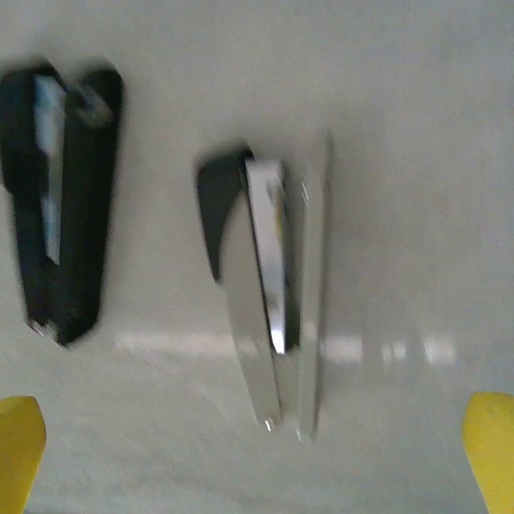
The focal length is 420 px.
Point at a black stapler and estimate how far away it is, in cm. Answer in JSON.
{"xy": [62, 225], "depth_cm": 22.4}
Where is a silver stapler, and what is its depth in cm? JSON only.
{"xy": [265, 278], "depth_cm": 21.2}
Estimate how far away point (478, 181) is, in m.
0.19
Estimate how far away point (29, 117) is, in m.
0.21
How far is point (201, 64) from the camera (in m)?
0.21
